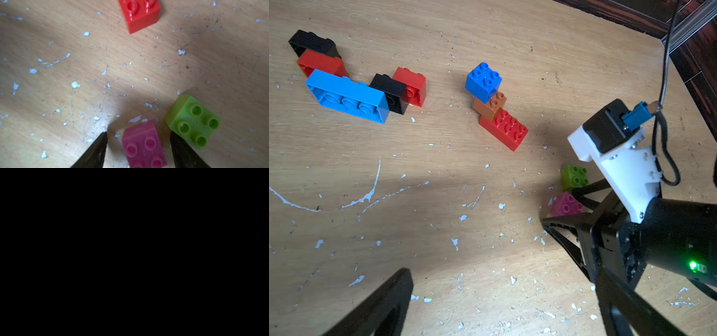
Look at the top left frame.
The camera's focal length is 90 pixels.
Say whether the green brick at column 192, row 120 is less than 100 mm from the pincer tips. yes
What's the sideways correction so the jaws line up with the pink brick at column 143, row 145? [mm] right by 6 mm
